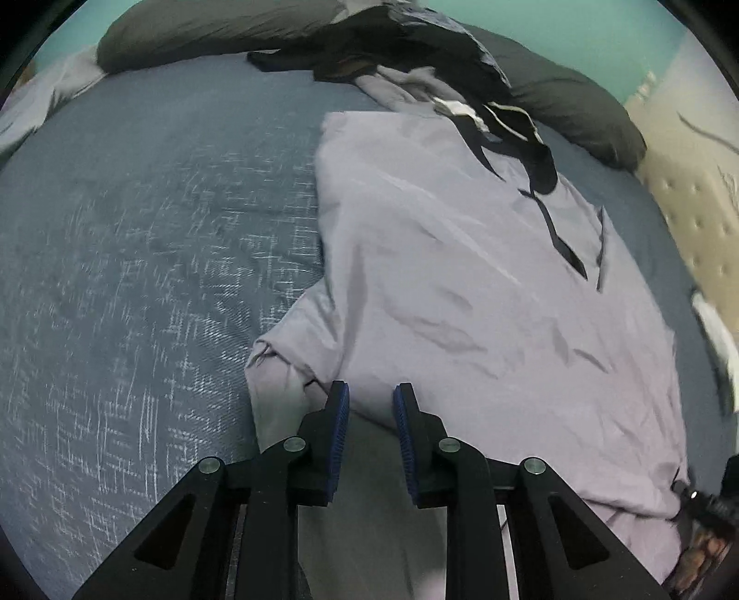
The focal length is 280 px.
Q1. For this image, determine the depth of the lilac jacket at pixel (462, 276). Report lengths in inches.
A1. Approximately 6.5 inches.

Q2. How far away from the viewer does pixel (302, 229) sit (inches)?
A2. Approximately 6.9 inches.

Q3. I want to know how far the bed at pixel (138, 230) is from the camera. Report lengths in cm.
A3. Approximately 14.4 centimetres.

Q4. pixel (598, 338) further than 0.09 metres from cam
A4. Yep.

